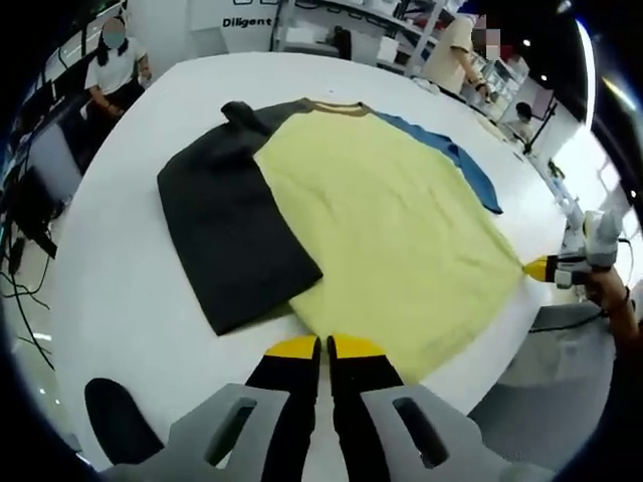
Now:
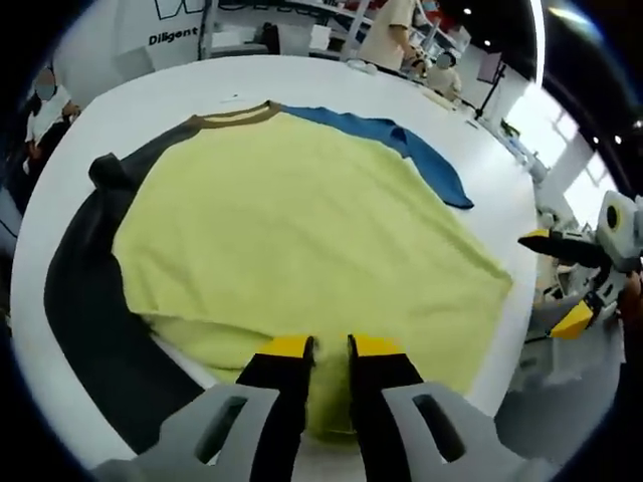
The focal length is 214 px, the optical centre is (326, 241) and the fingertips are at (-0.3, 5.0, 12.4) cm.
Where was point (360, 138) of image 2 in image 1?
[426, 145]
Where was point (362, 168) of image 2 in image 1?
[426, 168]
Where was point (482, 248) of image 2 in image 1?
[506, 242]
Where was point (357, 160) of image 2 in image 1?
[423, 161]
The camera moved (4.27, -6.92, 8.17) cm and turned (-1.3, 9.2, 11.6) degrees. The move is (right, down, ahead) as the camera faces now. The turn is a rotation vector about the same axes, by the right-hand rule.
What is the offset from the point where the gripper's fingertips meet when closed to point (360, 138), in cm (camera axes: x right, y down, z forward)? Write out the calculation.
Same point in image 1: (426, 145)
Lens distortion: too large to triangulate
Depth: about 28.2 cm
Right of the camera: about 4.9 cm
Down from the camera: about -15.0 cm
From the fingertips = (right, down, depth) - fingertips = (4.9, -15.0, 28.2) - (-0.3, 5.0, 12.4) = (5.2, -20.0, 15.8) cm
Is that point where the fingertips would close? no
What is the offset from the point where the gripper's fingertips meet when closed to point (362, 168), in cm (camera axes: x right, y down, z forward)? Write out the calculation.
Same point in image 1: (426, 168)
Lens distortion: too large to triangulate
Depth: about 24.1 cm
Right of the camera: about 4.3 cm
Down from the camera: about -8.7 cm
From the fingertips = (right, down, depth) - fingertips = (4.3, -8.7, 24.1) - (-0.3, 5.0, 12.4) = (4.6, -13.7, 11.7) cm
Is that point where the fingertips would close? no
